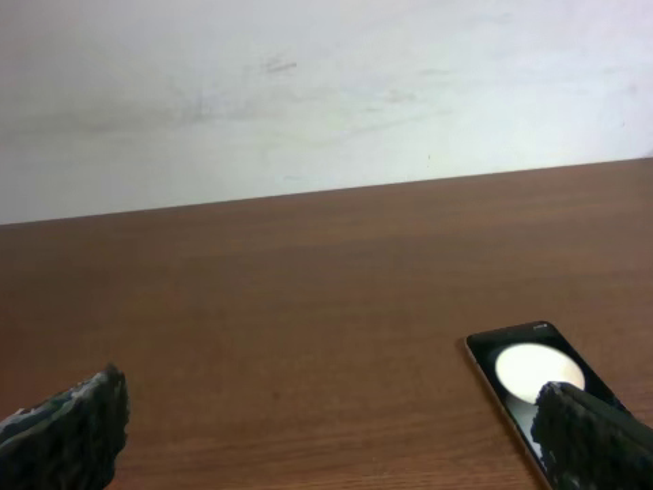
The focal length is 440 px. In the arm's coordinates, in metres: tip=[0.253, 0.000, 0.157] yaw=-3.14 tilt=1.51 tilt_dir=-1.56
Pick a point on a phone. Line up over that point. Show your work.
Phone: at (523, 354)
Going straight down, the gripper lands: below the image
Gap right in the image ≈ 0.115 m
Gap up in the image ≈ 0.175 m
Image right, in the arm's axes = (cos(yaw), sin(yaw)) = (cos(-3.14), sin(-3.14)) = (-1.000, -0.002)
Image up, in the arm's axes = (-sin(yaw), cos(yaw)) = (0.002, -1.000)
Move = gap right * image right + gap up * image up = 0.115 * (-1.000, -0.002) + 0.175 * (0.002, -1.000) = (-0.115, -0.175) m
New position = tip + move = (0.253, 0.000) + (-0.115, -0.175) = (0.138, -0.175) m
Distance to move = sqrt((-0.115)^2 + (-0.175)^2) = 0.209 m
Lined up before moving (within 0.02 m)? 0.209 >= 0.02, so no
